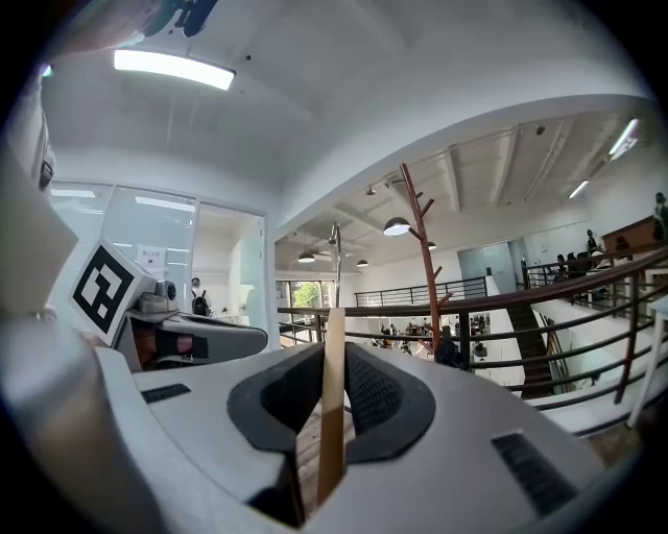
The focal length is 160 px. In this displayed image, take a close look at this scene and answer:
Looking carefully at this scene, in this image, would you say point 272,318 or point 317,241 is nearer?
point 272,318

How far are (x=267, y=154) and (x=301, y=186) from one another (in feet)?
4.328

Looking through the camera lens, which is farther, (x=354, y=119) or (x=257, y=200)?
(x=257, y=200)

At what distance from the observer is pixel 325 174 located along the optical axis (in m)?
1.678

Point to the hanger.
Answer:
(334, 323)

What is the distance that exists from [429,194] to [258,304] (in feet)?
17.614

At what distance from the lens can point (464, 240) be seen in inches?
188.42

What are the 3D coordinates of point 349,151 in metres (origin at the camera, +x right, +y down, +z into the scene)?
(0.130, -1.203, 1.446)

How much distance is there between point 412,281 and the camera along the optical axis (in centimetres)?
593.0

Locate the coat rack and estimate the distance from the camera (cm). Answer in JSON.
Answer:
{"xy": [428, 261], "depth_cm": 62.8}

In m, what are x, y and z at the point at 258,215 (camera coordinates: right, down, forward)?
(-1.189, -0.763, 2.183)

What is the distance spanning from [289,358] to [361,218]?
5.158 m

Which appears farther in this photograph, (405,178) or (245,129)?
(245,129)

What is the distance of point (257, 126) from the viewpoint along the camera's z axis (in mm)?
1995

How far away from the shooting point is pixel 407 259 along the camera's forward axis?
610.2 cm

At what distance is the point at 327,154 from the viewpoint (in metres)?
1.704

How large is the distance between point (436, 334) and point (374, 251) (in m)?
6.695

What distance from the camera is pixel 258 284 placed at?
2.164m

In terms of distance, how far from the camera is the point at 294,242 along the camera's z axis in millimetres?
5862
